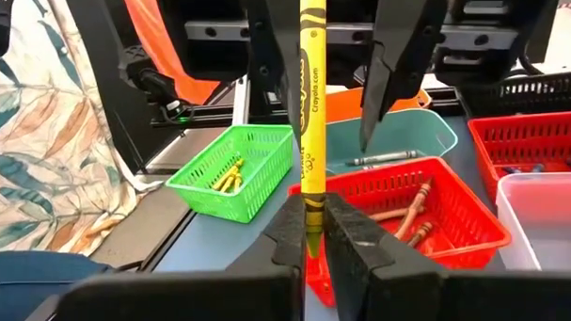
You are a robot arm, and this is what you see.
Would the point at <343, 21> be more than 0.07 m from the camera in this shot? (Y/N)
Y
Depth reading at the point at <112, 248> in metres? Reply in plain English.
I'd estimate 1.64 m.
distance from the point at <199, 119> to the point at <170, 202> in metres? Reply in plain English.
Roughly 1.40 m in a straight line.
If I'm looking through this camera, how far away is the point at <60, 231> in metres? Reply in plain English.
Around 1.71 m.
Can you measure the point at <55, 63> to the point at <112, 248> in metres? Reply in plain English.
1.04 m
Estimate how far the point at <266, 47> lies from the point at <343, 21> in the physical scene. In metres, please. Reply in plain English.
0.04 m or so.
